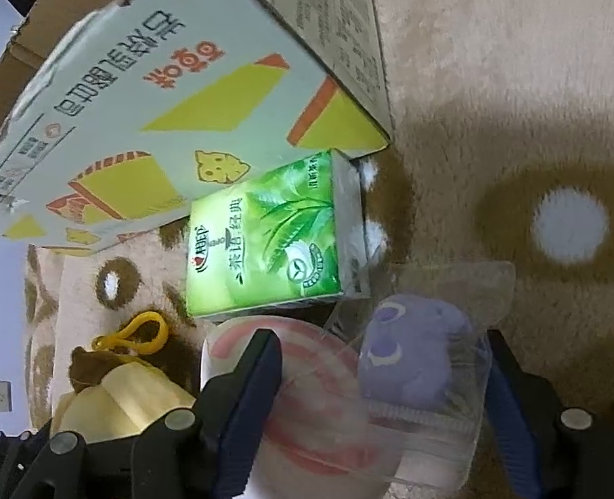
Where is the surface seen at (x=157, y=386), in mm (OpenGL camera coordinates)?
(-67, -59, -168)

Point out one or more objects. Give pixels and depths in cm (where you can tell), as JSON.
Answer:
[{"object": "clear bag", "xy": [420, 358]}, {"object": "yellow clip", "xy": [139, 332], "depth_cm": 22.2}]

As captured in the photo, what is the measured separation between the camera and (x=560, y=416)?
68mm

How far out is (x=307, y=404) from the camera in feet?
0.340

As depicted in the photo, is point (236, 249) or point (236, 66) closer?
point (236, 66)

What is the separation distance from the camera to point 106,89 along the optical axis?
0.352ft

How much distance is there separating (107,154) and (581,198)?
171 mm

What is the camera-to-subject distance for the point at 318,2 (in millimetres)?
115

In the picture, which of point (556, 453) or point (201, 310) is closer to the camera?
point (556, 453)

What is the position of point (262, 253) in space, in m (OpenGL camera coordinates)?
(-0.016, -0.001, -0.149)

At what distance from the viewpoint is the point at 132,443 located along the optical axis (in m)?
0.077

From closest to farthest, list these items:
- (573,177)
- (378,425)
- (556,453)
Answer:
(556,453) → (378,425) → (573,177)

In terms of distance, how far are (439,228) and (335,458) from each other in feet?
0.289

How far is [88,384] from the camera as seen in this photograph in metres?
0.175

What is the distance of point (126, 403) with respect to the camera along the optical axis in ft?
0.529

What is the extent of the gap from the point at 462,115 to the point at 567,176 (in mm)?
47

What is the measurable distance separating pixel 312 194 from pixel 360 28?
7.1 cm

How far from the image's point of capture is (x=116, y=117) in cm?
12.1
